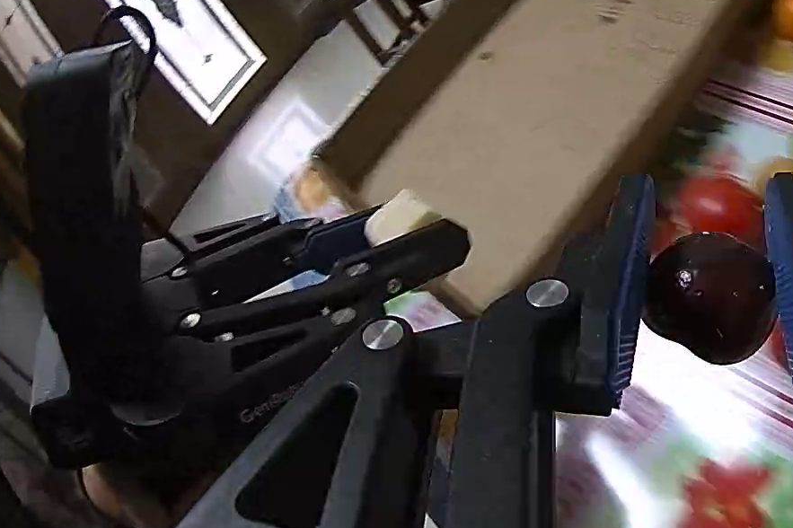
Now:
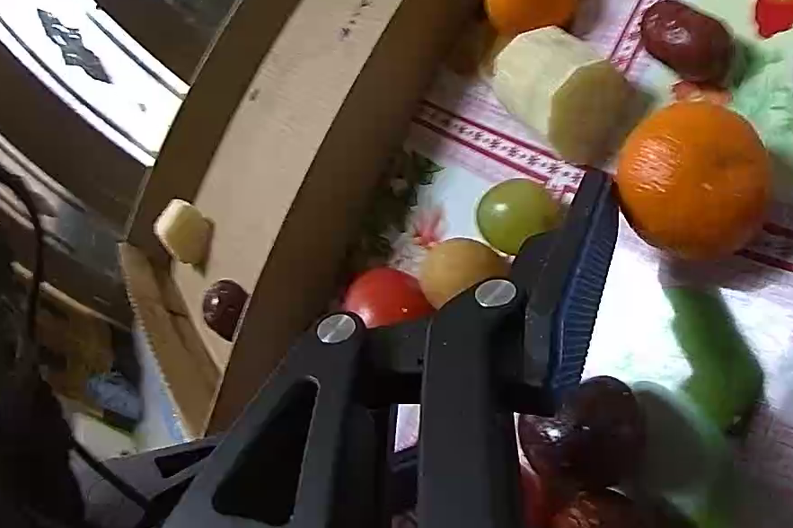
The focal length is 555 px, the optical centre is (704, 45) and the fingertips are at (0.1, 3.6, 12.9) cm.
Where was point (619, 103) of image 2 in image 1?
out of view
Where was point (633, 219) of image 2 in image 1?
out of view
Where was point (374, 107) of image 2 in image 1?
[688, 75]
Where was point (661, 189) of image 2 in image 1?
out of view
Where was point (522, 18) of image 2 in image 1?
out of view
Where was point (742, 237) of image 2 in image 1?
out of view
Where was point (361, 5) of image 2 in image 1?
[619, 1]
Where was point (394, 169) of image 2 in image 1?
[684, 122]
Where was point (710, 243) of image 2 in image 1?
out of view
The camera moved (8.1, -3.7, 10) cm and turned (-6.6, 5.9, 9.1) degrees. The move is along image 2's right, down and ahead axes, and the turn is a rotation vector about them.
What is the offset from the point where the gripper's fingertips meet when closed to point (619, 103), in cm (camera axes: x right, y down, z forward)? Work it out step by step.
Match in image 1: out of view, so can't triangulate
Depth: about 15.9 cm
Right of the camera = (x - centre x) * depth / focal length = (619 - 704) * 15.9 / 555 = -2.4 cm
Down from the camera = (y - centre y) * depth / focal length = (103 - 45) * 15.9 / 555 = 1.7 cm
From the fingertips = (right, down, depth) - fingertips = (-2.4, 1.7, 15.9) - (0.1, 3.6, 12.9) = (-2.5, -1.9, 3.0) cm
Between the fingers? no
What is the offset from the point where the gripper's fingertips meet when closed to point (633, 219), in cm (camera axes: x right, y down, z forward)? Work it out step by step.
Match in image 1: out of view, so can't triangulate
Depth: about 11.6 cm
Right of the camera: about -1.6 cm
Down from the camera: about 3.8 cm
From the fingertips = (right, down, depth) - fingertips = (-1.6, 3.8, 11.6) - (0.1, 3.6, 12.9) = (-1.7, 0.2, -1.3) cm
Between the fingers? yes
